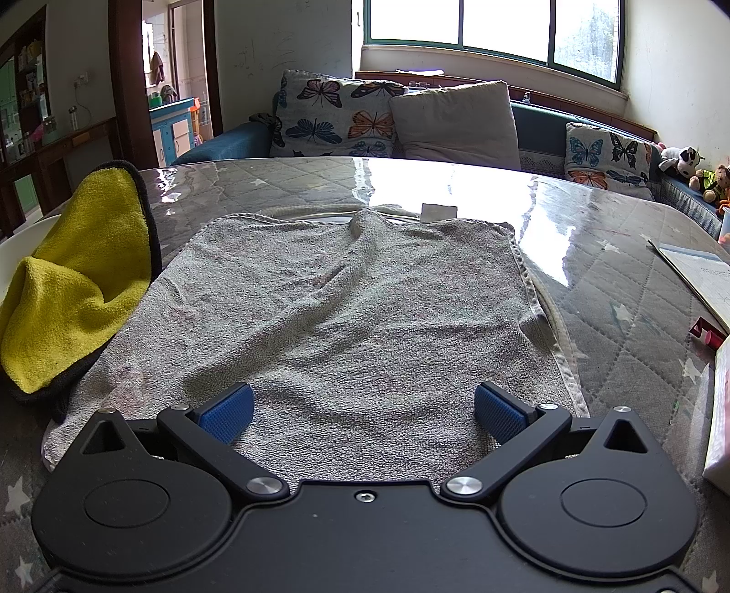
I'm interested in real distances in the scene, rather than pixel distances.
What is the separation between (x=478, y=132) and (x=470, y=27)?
1251 mm

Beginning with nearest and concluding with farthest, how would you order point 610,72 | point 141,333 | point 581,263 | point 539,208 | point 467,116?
point 141,333, point 581,263, point 539,208, point 467,116, point 610,72

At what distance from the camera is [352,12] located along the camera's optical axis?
1307 millimetres

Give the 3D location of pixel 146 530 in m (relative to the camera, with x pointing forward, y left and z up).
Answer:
(0.036, 0.034, -0.035)

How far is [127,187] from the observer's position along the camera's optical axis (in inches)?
8.19

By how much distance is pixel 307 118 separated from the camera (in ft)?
4.66

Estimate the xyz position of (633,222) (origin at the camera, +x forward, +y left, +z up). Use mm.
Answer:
(341, -359, 107)

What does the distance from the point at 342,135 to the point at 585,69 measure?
207.6cm

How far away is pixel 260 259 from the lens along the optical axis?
0.833 ft

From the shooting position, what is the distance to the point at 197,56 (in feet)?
9.36

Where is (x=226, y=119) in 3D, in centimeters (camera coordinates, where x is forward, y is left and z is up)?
(167.3, 80.8, 107.1)

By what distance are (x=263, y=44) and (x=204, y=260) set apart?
184.8 centimetres

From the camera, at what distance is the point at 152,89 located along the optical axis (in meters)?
2.44

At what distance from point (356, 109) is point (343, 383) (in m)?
1.54

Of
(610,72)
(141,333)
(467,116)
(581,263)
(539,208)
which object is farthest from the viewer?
(610,72)

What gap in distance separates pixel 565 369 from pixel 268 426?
6.15 inches

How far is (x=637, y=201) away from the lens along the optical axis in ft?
1.37

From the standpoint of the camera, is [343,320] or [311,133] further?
[311,133]

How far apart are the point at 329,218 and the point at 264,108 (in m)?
1.74

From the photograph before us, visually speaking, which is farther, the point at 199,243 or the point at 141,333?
the point at 199,243

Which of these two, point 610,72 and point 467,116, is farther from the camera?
point 610,72

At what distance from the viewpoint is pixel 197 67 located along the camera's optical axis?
2.92 meters

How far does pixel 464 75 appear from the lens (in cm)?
188.5
